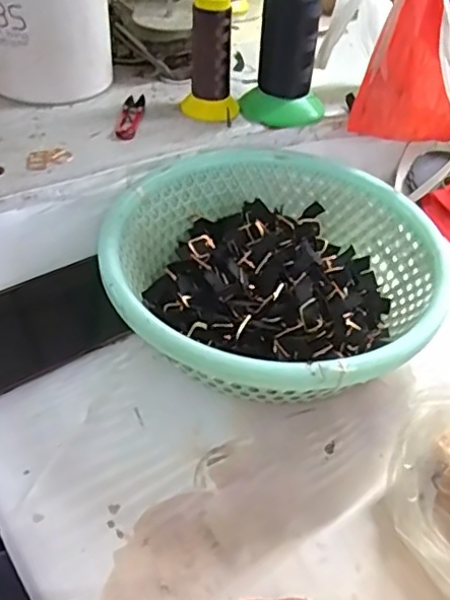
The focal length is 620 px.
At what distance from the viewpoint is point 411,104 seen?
0.574m

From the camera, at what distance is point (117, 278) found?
43.9cm

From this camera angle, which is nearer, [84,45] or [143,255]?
[143,255]

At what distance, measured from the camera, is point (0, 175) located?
0.552m

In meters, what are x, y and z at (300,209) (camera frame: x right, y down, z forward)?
(0.075, -0.091, 0.609)

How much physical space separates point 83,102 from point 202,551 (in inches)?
19.70

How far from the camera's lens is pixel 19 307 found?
0.527m

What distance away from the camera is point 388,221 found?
552 mm

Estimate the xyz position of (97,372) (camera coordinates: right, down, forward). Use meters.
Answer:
(-0.101, 0.057, 0.501)

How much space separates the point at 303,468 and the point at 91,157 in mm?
333

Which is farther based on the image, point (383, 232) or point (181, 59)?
point (181, 59)

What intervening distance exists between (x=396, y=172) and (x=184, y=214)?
282 mm

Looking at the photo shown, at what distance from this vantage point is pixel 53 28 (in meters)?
0.632

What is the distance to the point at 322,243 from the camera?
0.590 meters

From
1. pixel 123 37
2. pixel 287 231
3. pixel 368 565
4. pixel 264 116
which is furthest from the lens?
pixel 123 37

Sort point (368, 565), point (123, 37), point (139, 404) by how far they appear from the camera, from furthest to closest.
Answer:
point (123, 37) → point (139, 404) → point (368, 565)

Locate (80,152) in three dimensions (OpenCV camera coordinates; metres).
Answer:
(-0.133, -0.137, 0.574)

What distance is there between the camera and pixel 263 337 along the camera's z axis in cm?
45.2

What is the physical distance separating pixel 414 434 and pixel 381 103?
334mm

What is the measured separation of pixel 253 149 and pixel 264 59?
0.325 ft

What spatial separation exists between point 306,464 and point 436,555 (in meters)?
0.106

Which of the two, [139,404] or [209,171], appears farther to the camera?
[209,171]

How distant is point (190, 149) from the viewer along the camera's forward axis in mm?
587
